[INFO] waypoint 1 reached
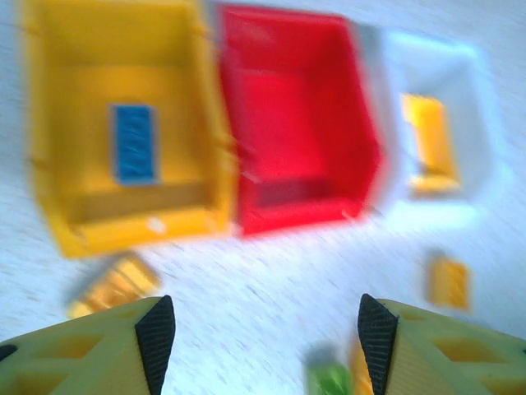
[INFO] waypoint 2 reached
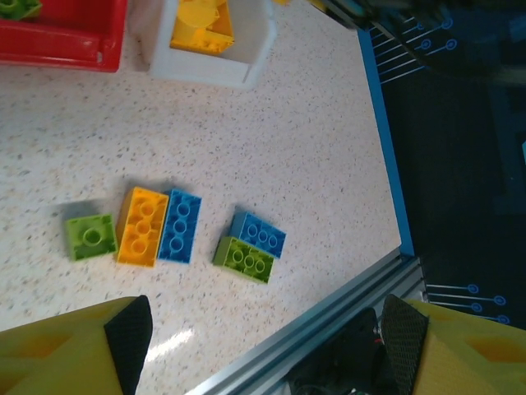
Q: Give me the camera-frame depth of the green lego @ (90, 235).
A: 0.243 metres.
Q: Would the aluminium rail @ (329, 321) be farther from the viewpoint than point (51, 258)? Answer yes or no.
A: Yes.
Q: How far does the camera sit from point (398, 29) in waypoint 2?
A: 0.219 metres.
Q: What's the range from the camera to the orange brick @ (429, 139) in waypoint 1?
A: 0.362 metres.
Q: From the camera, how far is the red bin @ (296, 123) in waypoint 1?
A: 0.328 metres.
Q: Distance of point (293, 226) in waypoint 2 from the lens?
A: 0.419 metres.
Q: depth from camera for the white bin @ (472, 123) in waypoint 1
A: 0.327 metres.
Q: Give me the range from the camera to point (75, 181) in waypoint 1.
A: 0.248 metres.
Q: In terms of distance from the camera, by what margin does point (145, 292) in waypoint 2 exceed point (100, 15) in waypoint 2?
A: 0.042 metres.
